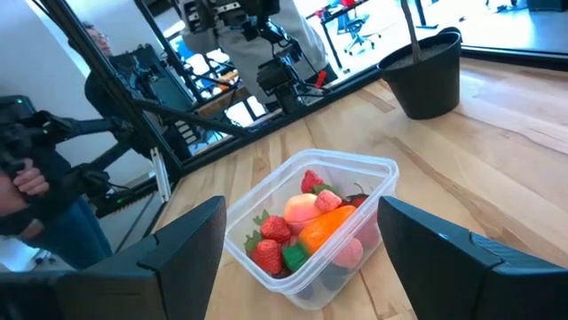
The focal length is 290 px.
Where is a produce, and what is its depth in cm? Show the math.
Pixel: (312, 218)
Opposite edges: (286, 222), (315, 198)
Apparent size = √((315 - 286)² + (222 - 198)²) = 38 px
Real size ≈ 4.1 cm
Depth = focal length · real size / apparent size = 290 · 4.1 / 38 = 31.3 cm
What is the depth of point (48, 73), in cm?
335.3
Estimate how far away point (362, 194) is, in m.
0.325
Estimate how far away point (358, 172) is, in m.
0.324
